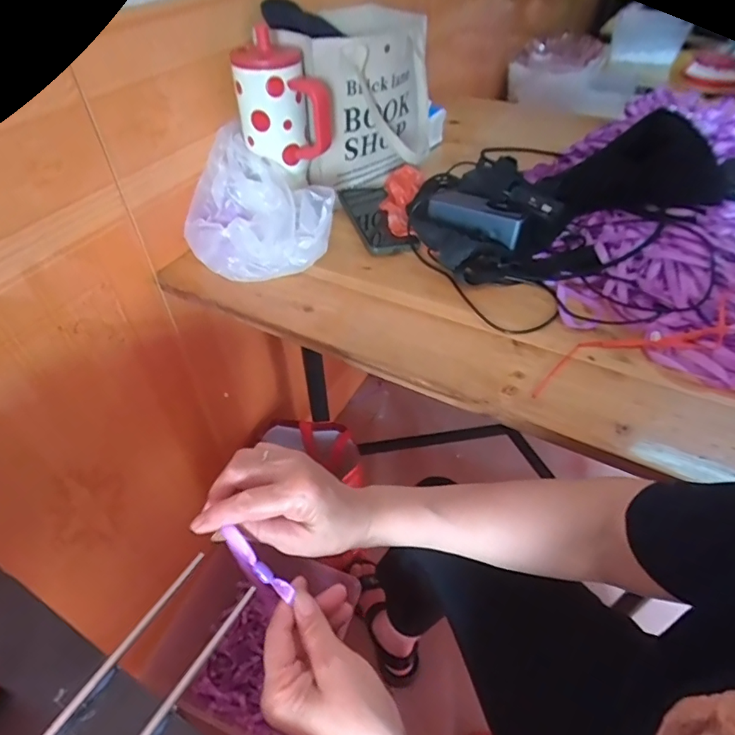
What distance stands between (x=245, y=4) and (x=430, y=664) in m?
1.114

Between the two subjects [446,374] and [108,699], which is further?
[446,374]

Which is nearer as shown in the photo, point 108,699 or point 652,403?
point 108,699

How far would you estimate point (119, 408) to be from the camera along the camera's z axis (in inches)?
26.49

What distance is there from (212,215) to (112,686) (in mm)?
536

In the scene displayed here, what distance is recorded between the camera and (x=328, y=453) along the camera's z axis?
107.8cm

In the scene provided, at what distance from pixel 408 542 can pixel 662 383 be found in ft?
1.024

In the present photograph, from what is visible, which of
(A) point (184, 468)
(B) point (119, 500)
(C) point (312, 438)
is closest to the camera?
(B) point (119, 500)

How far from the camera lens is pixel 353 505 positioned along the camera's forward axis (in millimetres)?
383

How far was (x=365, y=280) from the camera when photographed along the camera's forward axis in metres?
0.628

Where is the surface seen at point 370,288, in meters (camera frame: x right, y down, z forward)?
(0.004, -0.100, 0.615)

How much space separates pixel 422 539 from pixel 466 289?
320 mm

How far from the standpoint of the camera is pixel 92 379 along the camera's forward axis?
24.33 inches

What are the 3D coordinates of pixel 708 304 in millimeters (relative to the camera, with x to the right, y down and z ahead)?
(375, -69, 536)

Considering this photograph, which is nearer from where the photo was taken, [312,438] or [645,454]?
[645,454]

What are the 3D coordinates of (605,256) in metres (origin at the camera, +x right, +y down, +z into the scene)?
(0.294, -0.137, 0.601)

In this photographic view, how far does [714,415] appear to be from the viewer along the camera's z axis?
46.2cm

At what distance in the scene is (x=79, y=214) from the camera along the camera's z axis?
0.537 metres

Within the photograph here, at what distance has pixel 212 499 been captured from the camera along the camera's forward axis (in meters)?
0.380

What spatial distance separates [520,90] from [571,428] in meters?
1.621

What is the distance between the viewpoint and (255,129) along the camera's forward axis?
0.630 m

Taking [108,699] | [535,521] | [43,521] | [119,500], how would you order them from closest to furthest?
[108,699], [535,521], [43,521], [119,500]

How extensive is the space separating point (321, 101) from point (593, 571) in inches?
22.81
